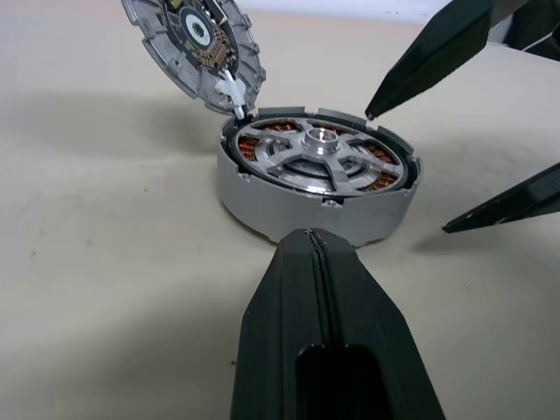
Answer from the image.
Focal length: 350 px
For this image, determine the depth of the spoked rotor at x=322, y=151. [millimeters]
around 153 mm

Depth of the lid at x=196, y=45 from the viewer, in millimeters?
around 167 mm

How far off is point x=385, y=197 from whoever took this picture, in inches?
around 5.3 in

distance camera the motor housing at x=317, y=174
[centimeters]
around 14.5 cm

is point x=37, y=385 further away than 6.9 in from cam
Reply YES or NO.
NO

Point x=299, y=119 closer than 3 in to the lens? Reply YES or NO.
NO

